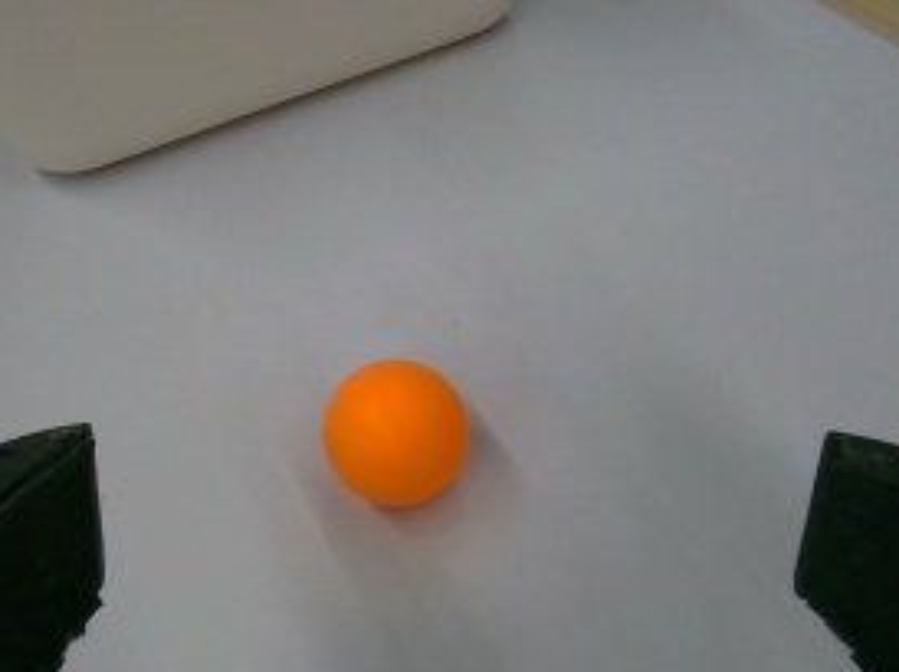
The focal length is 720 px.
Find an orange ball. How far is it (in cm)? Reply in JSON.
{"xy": [395, 417], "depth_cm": 18.1}
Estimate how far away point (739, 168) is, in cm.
26.5
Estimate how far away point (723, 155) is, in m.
0.269
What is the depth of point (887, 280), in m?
0.229
